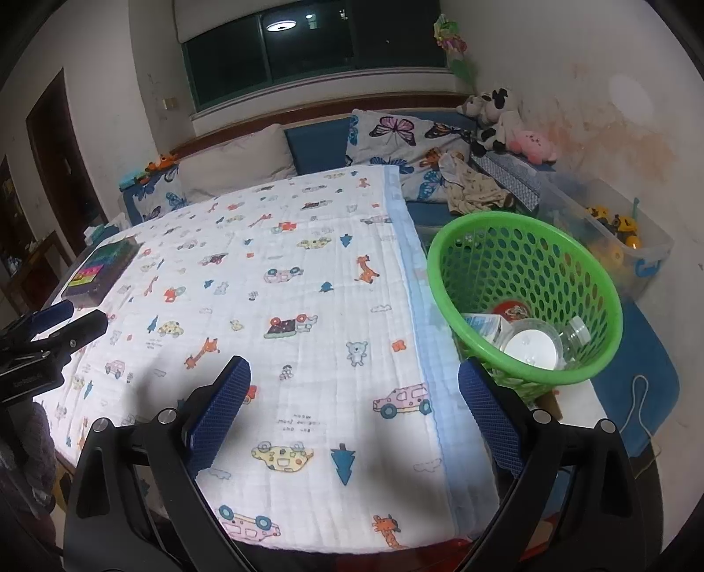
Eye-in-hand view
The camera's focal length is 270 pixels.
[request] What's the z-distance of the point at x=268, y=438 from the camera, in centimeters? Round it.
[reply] 19
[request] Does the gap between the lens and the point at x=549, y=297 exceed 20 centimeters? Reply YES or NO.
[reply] YES.
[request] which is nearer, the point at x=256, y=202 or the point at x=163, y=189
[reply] point at x=256, y=202
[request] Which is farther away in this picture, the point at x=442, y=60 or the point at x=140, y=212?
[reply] point at x=442, y=60
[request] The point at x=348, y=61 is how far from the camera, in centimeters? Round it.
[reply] 154
